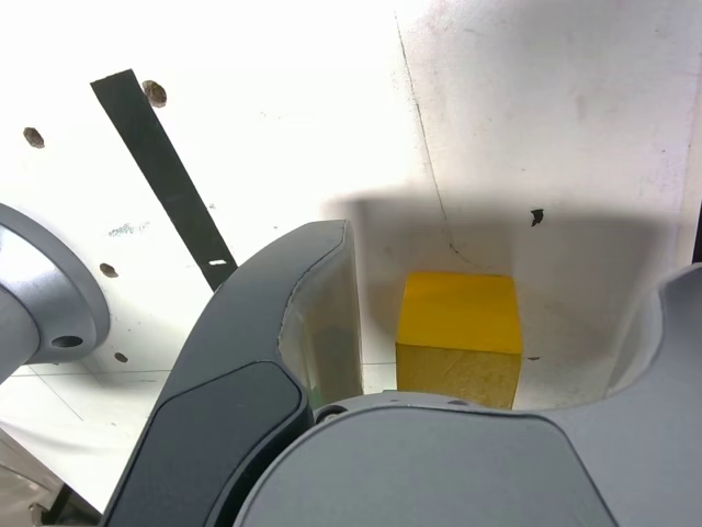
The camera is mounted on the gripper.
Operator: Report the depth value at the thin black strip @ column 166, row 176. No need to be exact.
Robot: About 0.17 m from the camera.
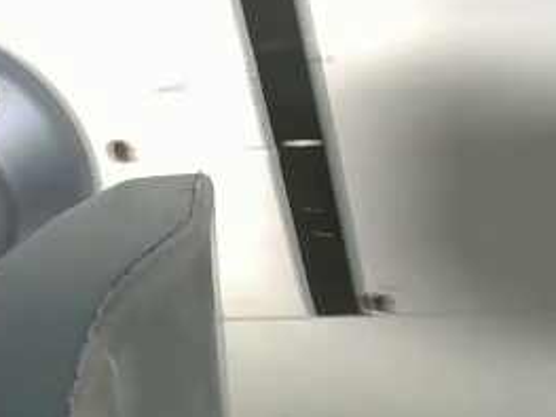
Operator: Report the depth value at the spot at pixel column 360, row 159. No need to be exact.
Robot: About 0.27 m from the camera.
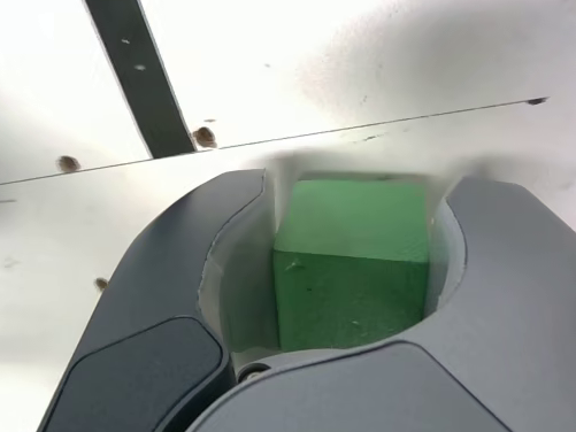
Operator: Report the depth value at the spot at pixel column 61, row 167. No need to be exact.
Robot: About 0.19 m from the camera.
